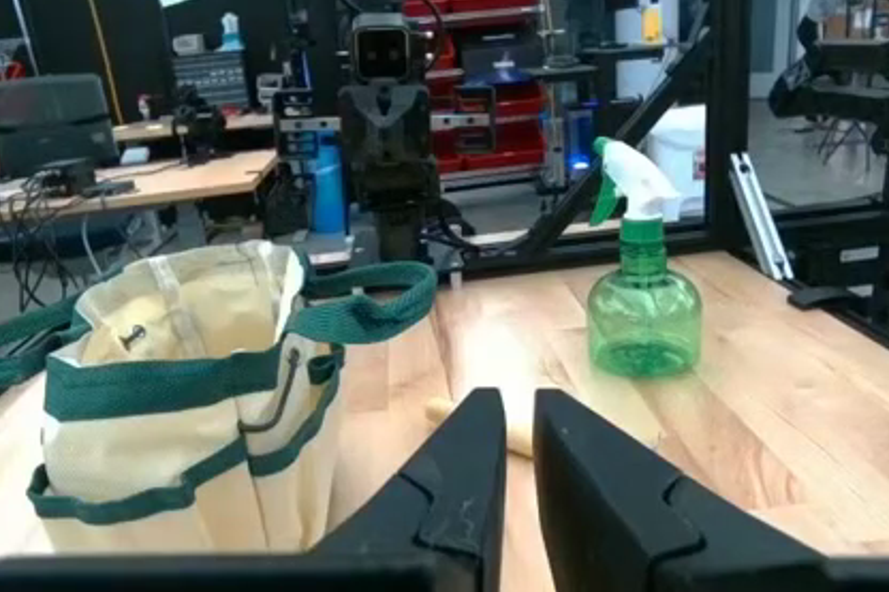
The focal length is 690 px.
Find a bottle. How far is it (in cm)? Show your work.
Position in the image: (646, 298)
Endpoints: (644, 157), (644, 377)
Size in pixels = 377 − 157 = 220 px
Actual size ≈ 16.1 cm
Distance from the camera = focal length × actual size ÷ size in pixels = 690 × 16.1 ÷ 220 = 50.5 cm
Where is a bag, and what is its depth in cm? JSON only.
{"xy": [193, 364], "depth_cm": 25.8}
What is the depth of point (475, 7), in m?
4.26
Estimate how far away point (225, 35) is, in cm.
434.1
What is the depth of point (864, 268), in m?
0.79
